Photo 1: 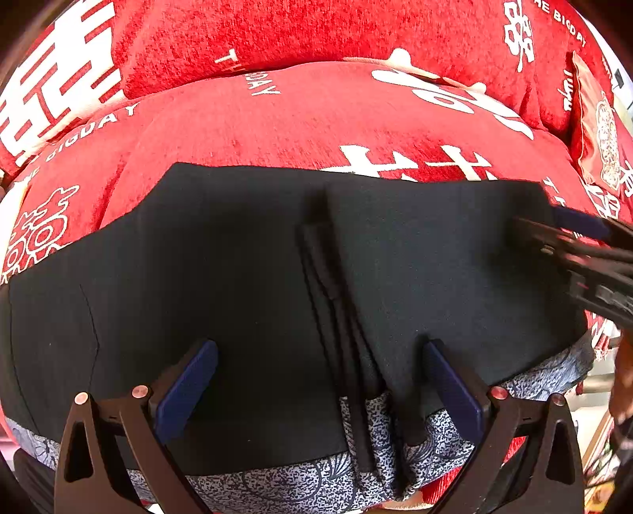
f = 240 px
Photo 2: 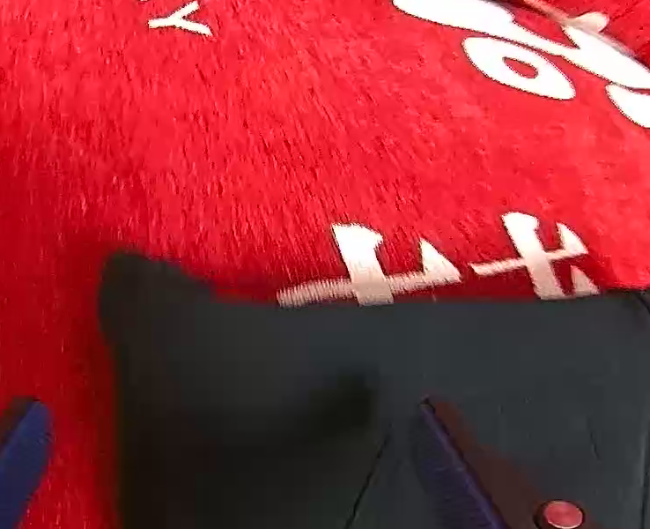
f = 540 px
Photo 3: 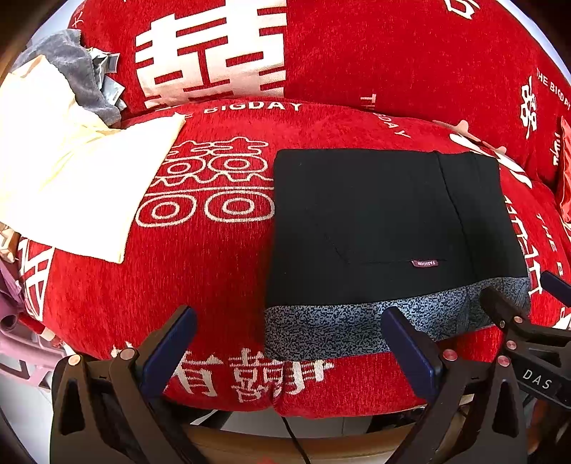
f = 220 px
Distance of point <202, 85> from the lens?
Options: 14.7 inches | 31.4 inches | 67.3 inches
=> 14.7 inches
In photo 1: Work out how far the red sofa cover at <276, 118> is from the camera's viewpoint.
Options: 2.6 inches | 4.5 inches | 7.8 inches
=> 7.8 inches
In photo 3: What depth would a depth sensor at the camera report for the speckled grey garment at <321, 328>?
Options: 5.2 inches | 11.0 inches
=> 5.2 inches
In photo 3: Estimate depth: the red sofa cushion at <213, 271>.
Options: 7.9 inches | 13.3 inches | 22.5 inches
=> 7.9 inches
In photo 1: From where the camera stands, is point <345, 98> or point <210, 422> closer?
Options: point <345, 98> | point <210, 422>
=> point <210, 422>
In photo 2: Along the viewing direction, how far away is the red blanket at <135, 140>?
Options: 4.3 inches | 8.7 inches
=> 8.7 inches
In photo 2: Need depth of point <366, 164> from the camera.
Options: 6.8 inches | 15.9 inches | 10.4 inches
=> 10.4 inches
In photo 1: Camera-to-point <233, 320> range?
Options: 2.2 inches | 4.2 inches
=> 4.2 inches
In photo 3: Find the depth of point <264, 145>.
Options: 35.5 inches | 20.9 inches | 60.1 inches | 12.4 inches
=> 12.4 inches
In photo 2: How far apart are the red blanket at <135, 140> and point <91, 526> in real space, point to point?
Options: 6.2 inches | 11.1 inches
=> 6.2 inches
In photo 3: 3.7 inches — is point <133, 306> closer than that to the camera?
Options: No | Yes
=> No
